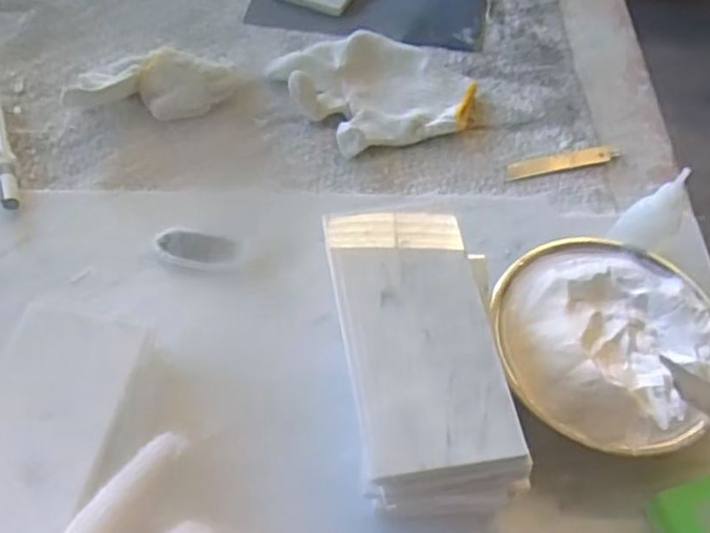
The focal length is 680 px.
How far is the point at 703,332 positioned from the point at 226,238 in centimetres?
33.2

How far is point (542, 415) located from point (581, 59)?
0.376 m

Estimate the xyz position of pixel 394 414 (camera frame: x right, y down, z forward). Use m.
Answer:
(0.019, 0.072, 0.333)

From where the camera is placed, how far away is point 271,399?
45.8 centimetres

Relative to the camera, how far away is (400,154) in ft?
1.889

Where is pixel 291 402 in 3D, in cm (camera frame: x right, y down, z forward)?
(-4.2, 9.1, 45.7)

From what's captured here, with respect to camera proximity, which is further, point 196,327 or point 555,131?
point 555,131

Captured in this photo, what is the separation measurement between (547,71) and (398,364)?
15.59 inches

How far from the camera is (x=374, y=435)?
328 mm

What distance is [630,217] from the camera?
47.6cm

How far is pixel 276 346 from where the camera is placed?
0.476 m

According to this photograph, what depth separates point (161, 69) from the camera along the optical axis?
0.567 m

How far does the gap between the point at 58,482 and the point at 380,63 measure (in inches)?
16.65

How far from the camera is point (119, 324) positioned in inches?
15.78

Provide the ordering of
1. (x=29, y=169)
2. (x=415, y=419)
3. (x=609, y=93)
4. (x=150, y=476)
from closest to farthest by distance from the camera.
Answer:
(x=150, y=476), (x=415, y=419), (x=29, y=169), (x=609, y=93)

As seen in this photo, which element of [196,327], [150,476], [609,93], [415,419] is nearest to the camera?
[150,476]

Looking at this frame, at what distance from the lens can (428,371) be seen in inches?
13.48

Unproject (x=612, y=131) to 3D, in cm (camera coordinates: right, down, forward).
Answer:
(22.4, -11.8, 60.0)

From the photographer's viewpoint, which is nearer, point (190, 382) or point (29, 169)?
point (190, 382)

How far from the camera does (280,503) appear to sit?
1.375ft

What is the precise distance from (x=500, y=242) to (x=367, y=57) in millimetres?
210

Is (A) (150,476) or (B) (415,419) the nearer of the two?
(A) (150,476)

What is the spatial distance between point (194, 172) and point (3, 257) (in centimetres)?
15.8
